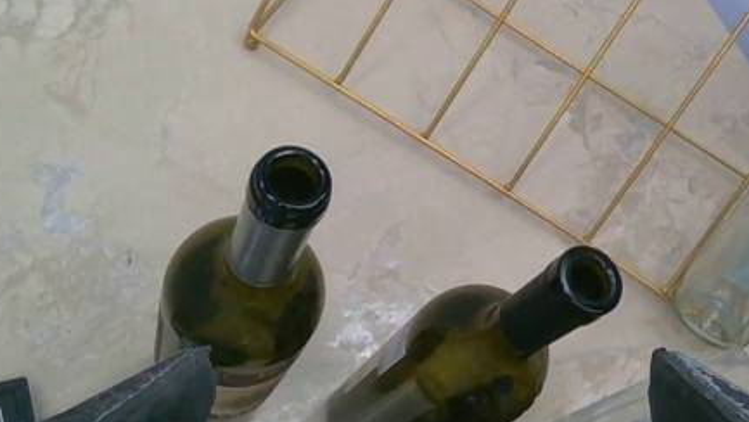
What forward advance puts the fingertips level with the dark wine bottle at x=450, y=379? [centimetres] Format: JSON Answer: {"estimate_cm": 10.6}
